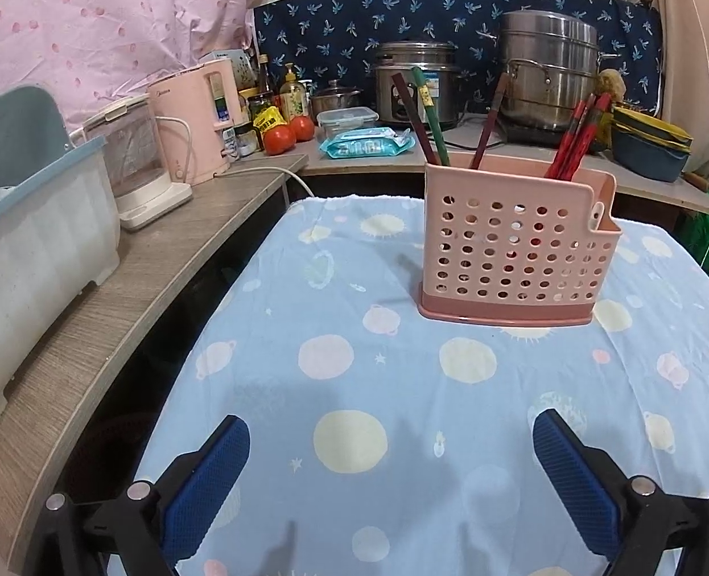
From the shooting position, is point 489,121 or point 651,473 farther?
point 489,121

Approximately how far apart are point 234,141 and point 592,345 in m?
0.855

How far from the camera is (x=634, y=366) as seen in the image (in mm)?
242

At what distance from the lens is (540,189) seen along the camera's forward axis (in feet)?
0.763

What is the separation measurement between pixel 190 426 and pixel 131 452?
1.208 feet

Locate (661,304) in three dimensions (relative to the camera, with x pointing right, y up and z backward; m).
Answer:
(0.367, -0.013, -0.301)

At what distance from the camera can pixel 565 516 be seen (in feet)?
0.533

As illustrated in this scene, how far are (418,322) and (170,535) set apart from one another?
28.6 centimetres

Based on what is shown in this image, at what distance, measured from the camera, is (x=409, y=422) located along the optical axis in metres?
0.242

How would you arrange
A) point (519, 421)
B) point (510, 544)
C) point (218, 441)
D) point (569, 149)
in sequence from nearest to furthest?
point (218, 441) < point (510, 544) < point (519, 421) < point (569, 149)

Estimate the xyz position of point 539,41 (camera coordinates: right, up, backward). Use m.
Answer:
(0.414, 0.601, -0.592)

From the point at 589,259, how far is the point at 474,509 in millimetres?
232

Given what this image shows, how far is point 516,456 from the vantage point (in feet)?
0.677

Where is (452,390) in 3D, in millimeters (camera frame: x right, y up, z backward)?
(77, -80, -260)

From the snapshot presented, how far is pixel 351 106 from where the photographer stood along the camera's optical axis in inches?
40.32

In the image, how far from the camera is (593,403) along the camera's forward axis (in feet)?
0.737

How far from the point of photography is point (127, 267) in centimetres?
40.6

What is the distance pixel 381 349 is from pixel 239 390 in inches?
5.11

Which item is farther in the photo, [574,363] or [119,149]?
[119,149]

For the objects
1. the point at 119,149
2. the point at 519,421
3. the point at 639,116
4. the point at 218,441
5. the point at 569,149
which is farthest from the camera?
the point at 639,116

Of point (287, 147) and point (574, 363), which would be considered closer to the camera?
point (574, 363)

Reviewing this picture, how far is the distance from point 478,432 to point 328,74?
50.00 inches

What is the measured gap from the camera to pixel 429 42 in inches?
29.83
